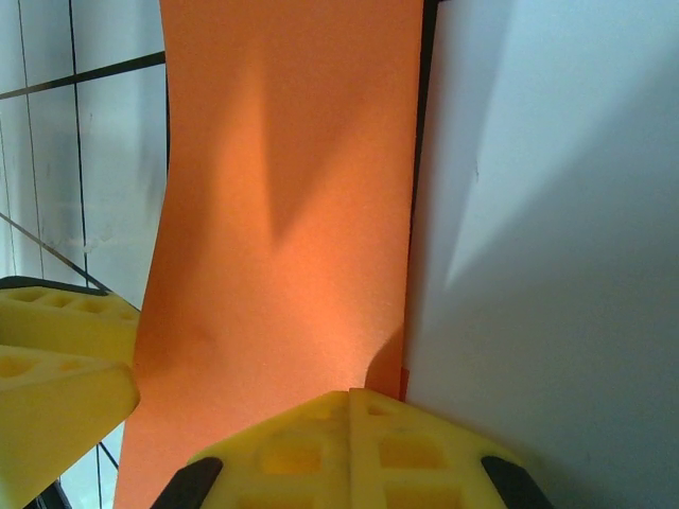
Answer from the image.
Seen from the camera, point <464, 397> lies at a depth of 7.6cm.
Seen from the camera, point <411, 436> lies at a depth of 7.1cm.
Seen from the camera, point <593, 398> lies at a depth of 6.2cm.
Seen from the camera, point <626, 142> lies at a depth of 5.5cm.
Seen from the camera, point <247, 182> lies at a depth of 11.0cm.
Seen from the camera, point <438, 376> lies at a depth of 8.0cm.
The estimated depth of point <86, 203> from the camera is 21.2cm.
